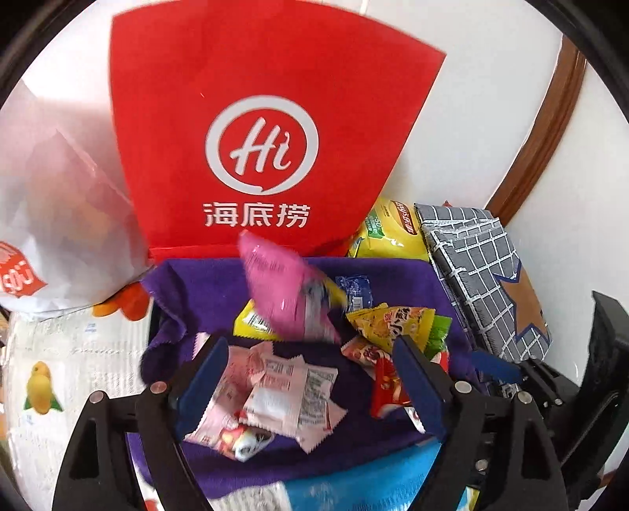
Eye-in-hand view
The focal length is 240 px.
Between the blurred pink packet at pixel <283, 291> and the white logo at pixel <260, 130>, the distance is 127 millimeters.
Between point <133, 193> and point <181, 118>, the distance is 78 millimeters.
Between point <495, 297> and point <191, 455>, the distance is 460 millimeters.
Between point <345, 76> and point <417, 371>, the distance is 174 millimeters.
